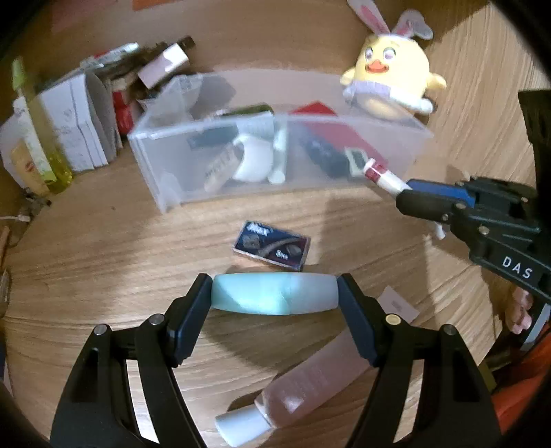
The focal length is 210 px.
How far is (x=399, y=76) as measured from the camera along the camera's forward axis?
232 millimetres

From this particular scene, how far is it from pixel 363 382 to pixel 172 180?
0.193 meters

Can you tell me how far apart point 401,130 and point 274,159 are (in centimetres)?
11.2

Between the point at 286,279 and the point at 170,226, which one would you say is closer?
the point at 286,279

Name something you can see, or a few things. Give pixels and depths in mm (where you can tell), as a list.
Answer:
- mint-green tube [274,297]: 107 mm
- white cap [243,425]
- small blue box [272,250]: 143 mm

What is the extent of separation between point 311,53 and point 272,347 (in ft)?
1.468

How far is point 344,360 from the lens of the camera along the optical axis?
95 millimetres

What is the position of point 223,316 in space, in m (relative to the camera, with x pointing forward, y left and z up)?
(0.119, 0.032, -0.058)

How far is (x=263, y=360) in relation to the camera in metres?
0.104

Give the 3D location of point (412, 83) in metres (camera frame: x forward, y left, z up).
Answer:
(0.232, -0.221, 0.224)

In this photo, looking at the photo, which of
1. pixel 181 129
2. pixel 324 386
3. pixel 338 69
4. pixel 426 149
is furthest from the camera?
pixel 338 69

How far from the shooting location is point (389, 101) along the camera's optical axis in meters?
0.195

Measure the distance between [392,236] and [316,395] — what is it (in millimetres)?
140

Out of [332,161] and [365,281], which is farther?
[332,161]

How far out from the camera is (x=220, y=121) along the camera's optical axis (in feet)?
0.386

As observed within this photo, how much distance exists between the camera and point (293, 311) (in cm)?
10.7

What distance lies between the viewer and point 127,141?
0.242 meters

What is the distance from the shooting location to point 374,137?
148 millimetres
